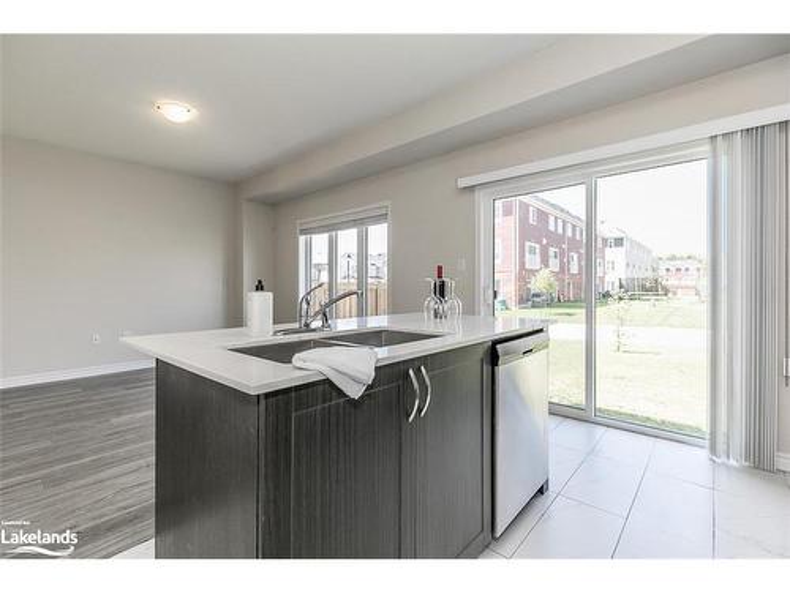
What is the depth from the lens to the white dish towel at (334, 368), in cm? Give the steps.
Opposite edges: (291, 363), (376, 363)
Actual size parallel to the image plane ≈ 20.5 cm
Size in pixels = 376 - 291 = 85 px
Focal length ≈ 370 px
Distance from the camera = focal length * actual size / size in pixels = 370 * 20.5 / 85 = 89.2 cm
